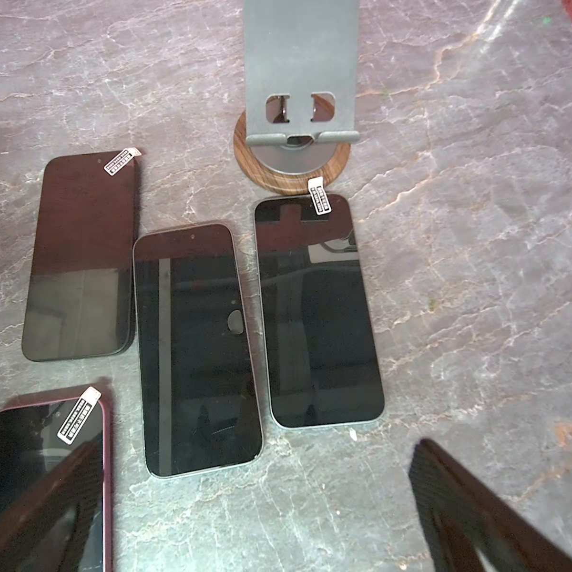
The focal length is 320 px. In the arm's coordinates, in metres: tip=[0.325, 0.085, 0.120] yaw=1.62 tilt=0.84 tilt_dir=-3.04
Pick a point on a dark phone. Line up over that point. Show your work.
Dark phone: at (201, 418)
Spot straight below the gripper: (258, 436)
Gap right in the picture ≈ -0.034 m
Gap up in the picture ≈ 0.009 m
Picture right, in the arm's axes = (cos(yaw), sin(yaw)) = (cos(1.62), sin(1.62)) = (-0.049, 0.999)
Picture up, in the arm's axes = (-sin(yaw), cos(yaw)) = (-0.999, -0.049)
Move = gap right × picture right + gap up × picture up = -0.034 × (-0.049, 0.999) + 0.009 × (-0.999, -0.049) = (-0.007, -0.034) m
New position = tip + move = (0.325, 0.085) + (-0.007, -0.034) = (0.318, 0.051) m
Distance to move = √((-0.007)² + (-0.034)²) = 0.035 m
Already lined up (within 0.02 m)? 0.035 ≥ 0.02, so no
